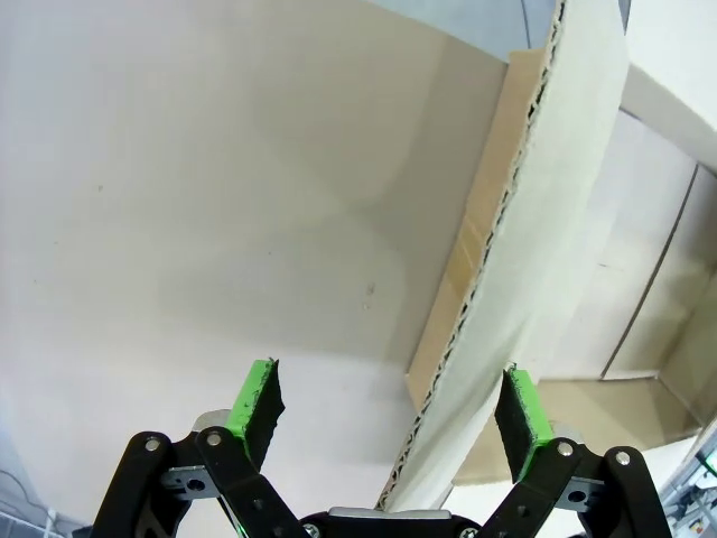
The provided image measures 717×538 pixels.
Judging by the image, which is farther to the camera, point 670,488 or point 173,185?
point 670,488

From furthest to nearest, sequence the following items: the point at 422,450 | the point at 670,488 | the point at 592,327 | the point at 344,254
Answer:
the point at 670,488, the point at 592,327, the point at 344,254, the point at 422,450

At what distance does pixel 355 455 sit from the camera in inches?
14.27

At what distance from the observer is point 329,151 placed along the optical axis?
0.759 feet

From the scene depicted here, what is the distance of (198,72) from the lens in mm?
197

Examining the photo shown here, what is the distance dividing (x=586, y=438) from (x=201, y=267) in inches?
13.17

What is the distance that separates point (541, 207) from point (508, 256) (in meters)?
0.020

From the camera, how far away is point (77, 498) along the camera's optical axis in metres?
0.357

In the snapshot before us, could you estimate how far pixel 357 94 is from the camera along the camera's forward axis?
0.715ft

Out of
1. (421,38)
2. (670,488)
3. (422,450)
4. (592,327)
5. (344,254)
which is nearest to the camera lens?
(422,450)

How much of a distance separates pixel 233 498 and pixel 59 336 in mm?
276

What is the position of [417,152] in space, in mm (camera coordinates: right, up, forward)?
(36, 74, 239)

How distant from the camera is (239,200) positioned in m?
0.236

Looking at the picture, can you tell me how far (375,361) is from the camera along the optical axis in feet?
1.017

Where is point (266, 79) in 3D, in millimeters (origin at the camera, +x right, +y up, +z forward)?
(-52, 110, 206)

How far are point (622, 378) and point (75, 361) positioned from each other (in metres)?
0.541

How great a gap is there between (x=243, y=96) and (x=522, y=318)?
0.184 meters

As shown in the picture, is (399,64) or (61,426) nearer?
(399,64)

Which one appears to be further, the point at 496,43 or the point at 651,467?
the point at 651,467

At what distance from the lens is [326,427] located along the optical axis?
33.8 cm

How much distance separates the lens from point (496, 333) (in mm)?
130

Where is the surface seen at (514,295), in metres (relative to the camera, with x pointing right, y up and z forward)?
(0.051, -0.007, 0.127)

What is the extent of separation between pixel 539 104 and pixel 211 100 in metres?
0.182
